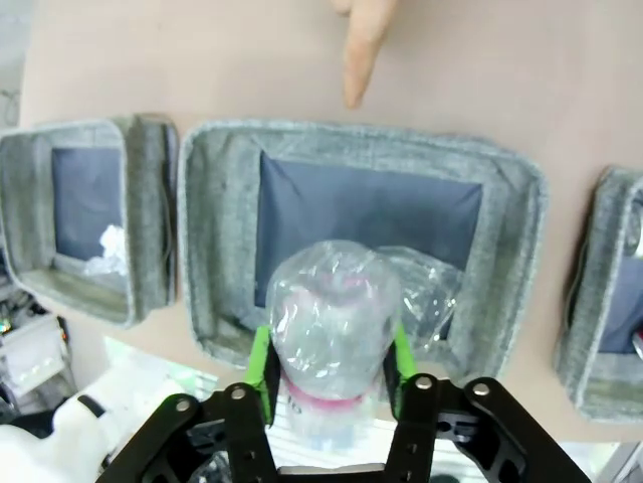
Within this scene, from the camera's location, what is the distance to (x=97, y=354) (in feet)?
6.21

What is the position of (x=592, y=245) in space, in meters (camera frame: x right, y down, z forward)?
(0.242, -0.006, 0.261)

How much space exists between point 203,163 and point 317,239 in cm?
12.8

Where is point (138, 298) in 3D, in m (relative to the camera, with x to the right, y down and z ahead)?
(-0.185, 0.048, 0.343)

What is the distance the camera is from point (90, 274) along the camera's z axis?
0.45 meters

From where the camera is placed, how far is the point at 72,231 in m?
0.45

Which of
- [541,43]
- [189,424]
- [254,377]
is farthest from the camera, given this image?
[541,43]

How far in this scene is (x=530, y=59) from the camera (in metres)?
0.26

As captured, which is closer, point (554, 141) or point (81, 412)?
point (554, 141)

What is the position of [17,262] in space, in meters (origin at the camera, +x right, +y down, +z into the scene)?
(-0.456, 0.016, 0.419)

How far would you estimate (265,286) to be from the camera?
0.38m

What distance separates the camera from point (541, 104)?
0.884 feet

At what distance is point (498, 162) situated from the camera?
259 millimetres

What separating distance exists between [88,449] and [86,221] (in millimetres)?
356

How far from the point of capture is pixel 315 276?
0.14 metres

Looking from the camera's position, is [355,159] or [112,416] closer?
[355,159]

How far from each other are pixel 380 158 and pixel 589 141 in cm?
20.4

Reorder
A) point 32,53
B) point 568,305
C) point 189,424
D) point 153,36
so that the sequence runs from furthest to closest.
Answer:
1. point 32,53
2. point 153,36
3. point 568,305
4. point 189,424

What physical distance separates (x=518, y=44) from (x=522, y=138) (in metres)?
0.09

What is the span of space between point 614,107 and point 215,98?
40.2 cm

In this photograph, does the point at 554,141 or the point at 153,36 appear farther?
the point at 153,36

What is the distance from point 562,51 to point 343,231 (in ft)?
0.91

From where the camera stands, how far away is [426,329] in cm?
33.7
